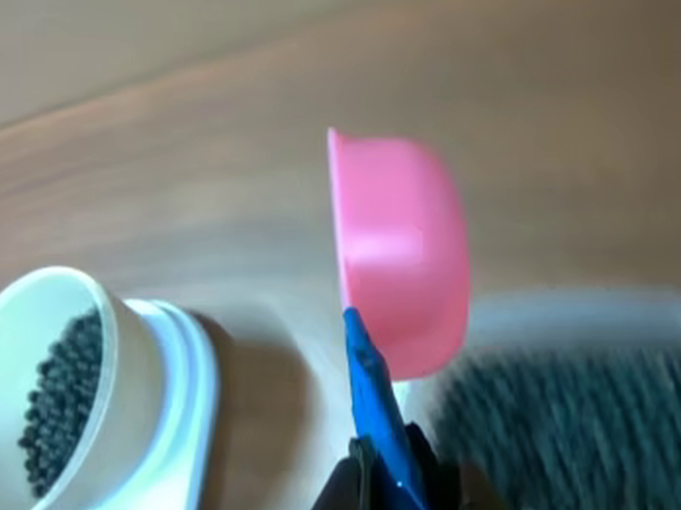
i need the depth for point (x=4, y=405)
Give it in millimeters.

About 482 millimeters

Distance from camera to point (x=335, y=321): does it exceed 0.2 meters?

Yes

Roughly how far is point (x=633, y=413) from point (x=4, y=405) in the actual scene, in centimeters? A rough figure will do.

About 43 centimeters

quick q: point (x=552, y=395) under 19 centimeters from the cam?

No

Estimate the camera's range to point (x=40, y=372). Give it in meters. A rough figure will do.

About 0.49 meters

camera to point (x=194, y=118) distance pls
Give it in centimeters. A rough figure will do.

About 60 centimeters

